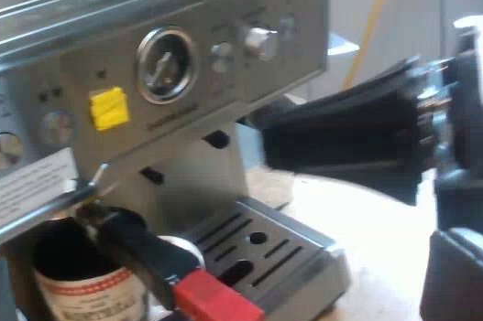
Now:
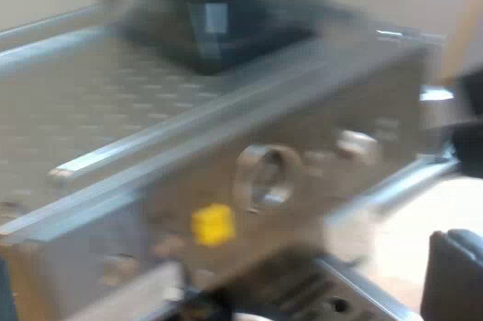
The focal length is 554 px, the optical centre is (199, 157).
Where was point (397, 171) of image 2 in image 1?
[304, 80]
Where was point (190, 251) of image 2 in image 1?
[86, 139]
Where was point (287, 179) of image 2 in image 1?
[187, 69]
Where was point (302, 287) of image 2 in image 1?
[222, 224]
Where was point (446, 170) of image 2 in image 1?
hidden
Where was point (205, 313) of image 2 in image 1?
[110, 218]
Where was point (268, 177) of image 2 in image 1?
[168, 66]
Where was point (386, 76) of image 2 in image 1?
out of view
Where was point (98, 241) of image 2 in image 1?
out of view
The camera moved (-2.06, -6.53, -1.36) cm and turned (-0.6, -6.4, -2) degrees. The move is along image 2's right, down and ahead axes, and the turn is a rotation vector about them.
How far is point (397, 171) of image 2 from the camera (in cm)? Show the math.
Same point in image 1: (304, 80)
Lens distortion: small
Without the rotation = (304, 80) rotated by (0.6, 6.4, 2) degrees = (373, 77)
Shift in y = 77 - 171 = -94 px
Pixels from centre = 77 - 157 = -80 px
Depth = (focal length · move down - pixels from centre · move ahead) / shift = (554 · (-6.53) - (-80) · (-1.36)) / (-94) = (-3617.62 - 108.8) / (-94) = -3726.42 / (-94) = 39.6 cm
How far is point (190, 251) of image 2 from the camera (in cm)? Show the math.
Same point in image 1: (86, 139)
Lens distortion: small
Without the rotation = (86, 139) rotated by (0.6, 6.4, 2) degrees = (150, 131)
Shift in y = 131 - 251 = -120 px
Pixels from centre = 131 - 157 = -26 px
Depth = (focal length · move down - pixels from centre · move ahead) / shift = (554 · (-6.53) - (-26) · (-1.36)) / (-120) = (-3617.62 - 35.36) / (-120) = -3652.98 / (-120) = 30.4 cm
